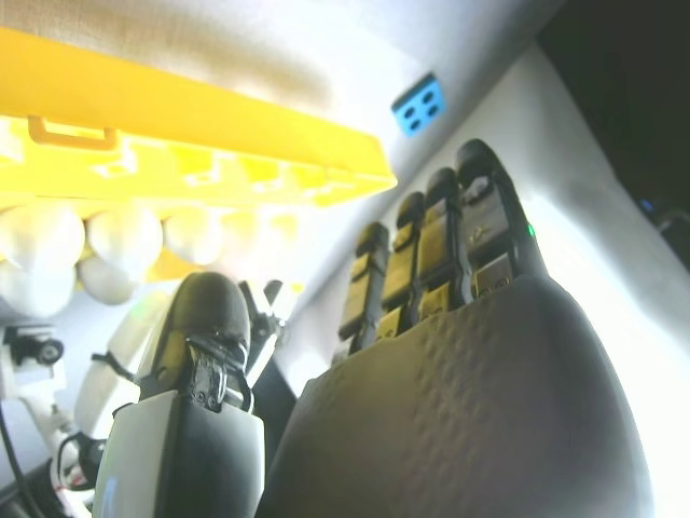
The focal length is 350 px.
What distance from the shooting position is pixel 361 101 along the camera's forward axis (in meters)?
0.266

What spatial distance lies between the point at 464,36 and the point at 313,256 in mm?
271

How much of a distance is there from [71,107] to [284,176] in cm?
12.0

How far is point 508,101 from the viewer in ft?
1.093

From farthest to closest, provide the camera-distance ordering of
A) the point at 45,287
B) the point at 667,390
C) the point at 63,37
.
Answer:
the point at 667,390, the point at 45,287, the point at 63,37

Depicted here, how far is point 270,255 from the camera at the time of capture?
0.281m

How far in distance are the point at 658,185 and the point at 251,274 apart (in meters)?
0.363

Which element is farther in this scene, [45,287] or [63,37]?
[45,287]

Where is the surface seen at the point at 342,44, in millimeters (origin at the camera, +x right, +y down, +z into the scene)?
(-15, -140, 218)

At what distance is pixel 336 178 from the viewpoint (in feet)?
0.692

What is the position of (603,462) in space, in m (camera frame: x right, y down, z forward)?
(0.033, 0.027, 0.048)

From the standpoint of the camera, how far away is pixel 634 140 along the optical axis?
0.315 meters

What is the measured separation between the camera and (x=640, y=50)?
11.67 inches

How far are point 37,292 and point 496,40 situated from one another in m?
0.371

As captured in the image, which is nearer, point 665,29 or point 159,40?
point 159,40

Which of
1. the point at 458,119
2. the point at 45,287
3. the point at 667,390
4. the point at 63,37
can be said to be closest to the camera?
the point at 63,37

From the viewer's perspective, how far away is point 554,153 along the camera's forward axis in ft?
1.005

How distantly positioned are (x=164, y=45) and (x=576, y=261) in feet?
1.028

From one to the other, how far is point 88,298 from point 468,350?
1.102 ft

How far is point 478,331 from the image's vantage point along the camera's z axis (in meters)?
0.069

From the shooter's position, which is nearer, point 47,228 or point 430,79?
point 47,228

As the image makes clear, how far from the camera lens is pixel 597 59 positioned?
0.317 m

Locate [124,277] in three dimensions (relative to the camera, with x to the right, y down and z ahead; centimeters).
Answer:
(-15.5, 0.6, 22.4)
